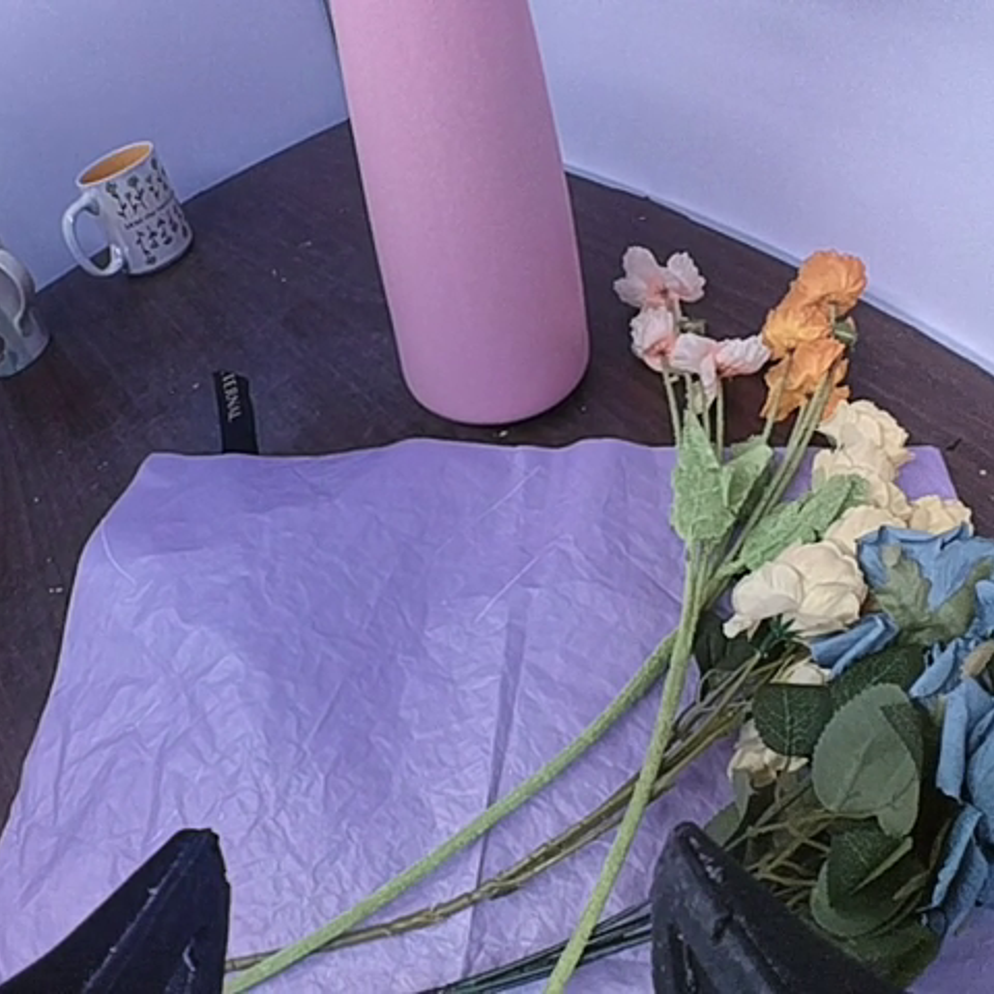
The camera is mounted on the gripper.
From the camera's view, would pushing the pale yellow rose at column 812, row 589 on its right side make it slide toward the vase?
yes
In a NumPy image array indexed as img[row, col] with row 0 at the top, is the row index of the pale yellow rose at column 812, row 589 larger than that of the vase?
yes
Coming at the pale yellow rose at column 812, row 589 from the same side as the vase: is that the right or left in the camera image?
left
